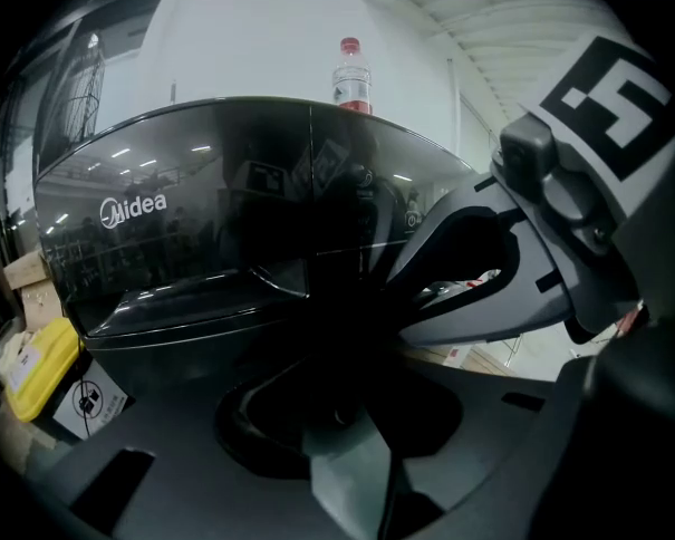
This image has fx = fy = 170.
The additional distance from the camera to the spot at (x=439, y=136), beyond the spot at (x=490, y=329), is 1.026 m.
The range from the camera to the spot at (x=478, y=195) is 0.085 m.
The spot at (x=423, y=225) has a depth from the camera of 0.117 m.
Of the spot at (x=471, y=137) and the spot at (x=456, y=215), the one with the larger depth is the spot at (x=471, y=137).
As the crow flies, the spot at (x=478, y=195) to the spot at (x=490, y=329) is 0.082 m.
